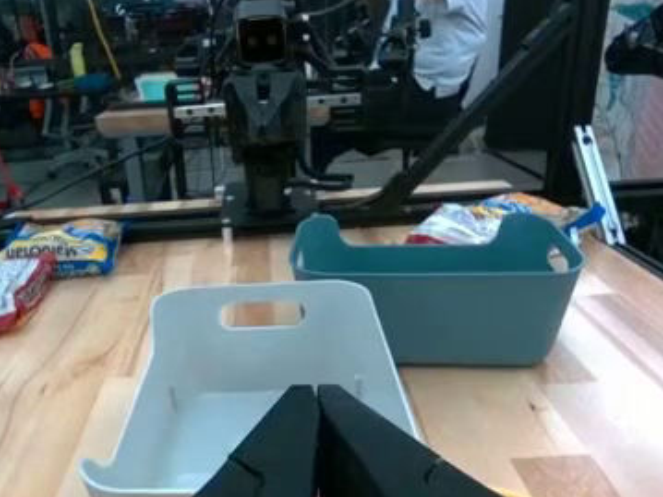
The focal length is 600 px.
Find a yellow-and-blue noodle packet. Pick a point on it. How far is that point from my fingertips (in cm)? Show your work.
Where the fingertips would meet: pixel (312, 413), depth ≈ 11.0 cm
Yellow-and-blue noodle packet: pixel (80, 241), depth ≈ 66.2 cm
Ahead = object depth - fingertip depth = 66.2 - 11.0 = 55.2 cm
Right of the fingertips ≈ -20.5 cm
Down from the fingertips ≈ -9.4 cm
Straight-line distance = √(ahead² + right² + down²) = √(55.2² + (-20.5)² + (-9.4)²) = 59.6 cm
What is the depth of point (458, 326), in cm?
41.3
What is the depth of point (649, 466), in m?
0.34
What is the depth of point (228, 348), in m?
0.41
